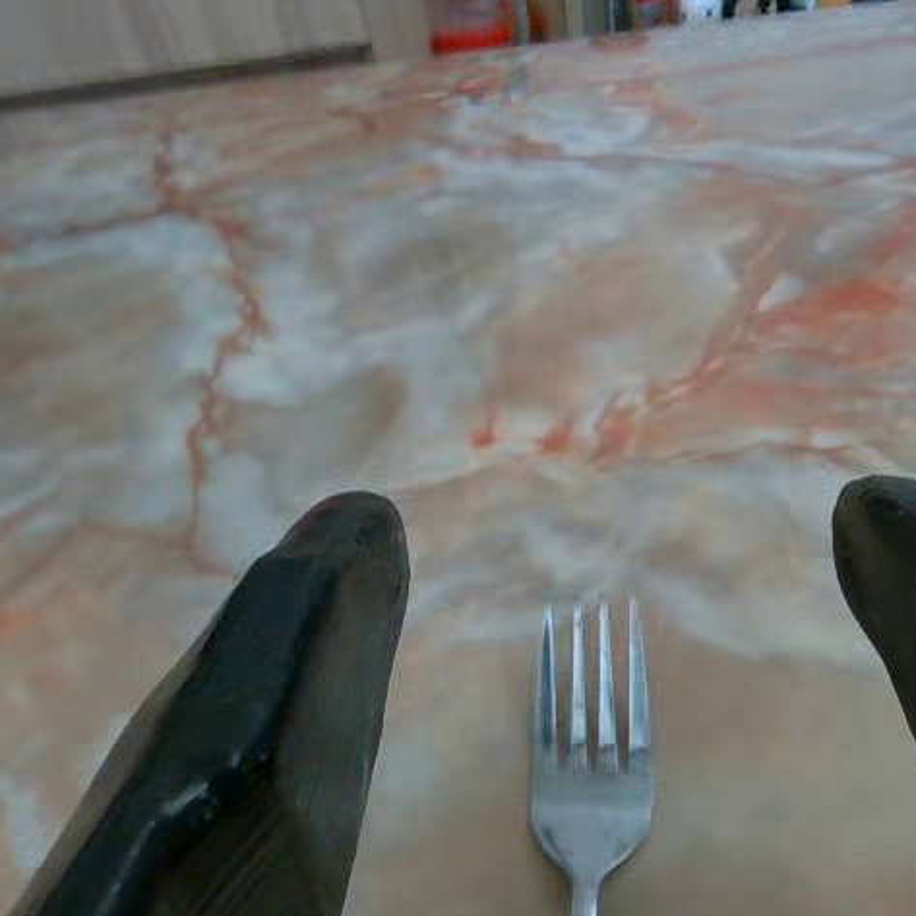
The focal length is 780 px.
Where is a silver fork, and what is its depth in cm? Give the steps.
Location: (581, 763)
Opposite edges: (533, 763), (651, 763)
Span in pixels = 651 − 533 = 118 px
Actual span ≈ 2.3 cm
Distance from the camera = focal length × actual span / span in pixels = 780 × 2.3 / 118 = 15.2 cm
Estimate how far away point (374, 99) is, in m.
0.607
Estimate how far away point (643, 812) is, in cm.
14.2
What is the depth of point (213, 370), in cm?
29.6
